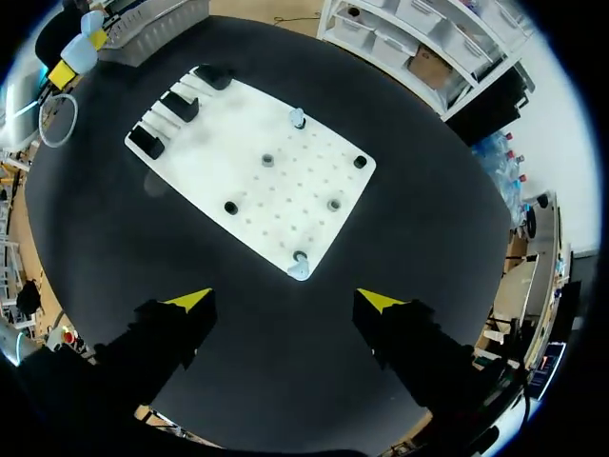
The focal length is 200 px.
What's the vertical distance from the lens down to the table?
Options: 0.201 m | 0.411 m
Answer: 0.201 m
